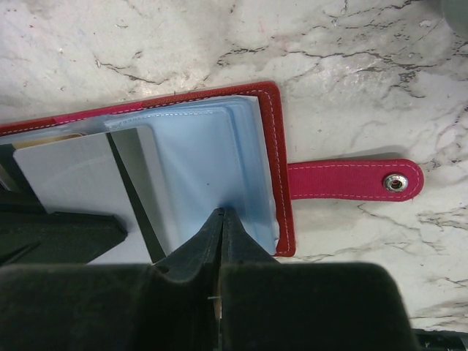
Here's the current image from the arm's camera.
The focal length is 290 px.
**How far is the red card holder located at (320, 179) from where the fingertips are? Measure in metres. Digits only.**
0.051

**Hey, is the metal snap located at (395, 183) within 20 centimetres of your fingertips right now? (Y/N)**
Y

